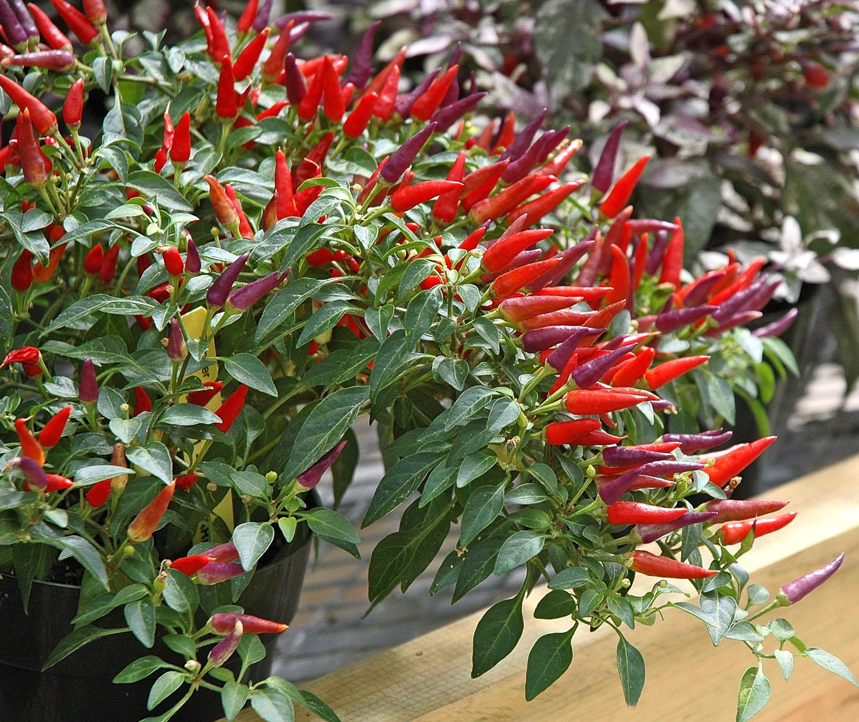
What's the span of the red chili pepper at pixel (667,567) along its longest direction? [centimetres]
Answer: 3.7
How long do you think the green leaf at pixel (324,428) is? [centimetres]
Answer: 5.2
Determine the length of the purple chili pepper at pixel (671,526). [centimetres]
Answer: 3.5
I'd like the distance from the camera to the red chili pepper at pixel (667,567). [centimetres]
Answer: 64.3
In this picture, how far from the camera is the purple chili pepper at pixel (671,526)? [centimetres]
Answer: 64.0
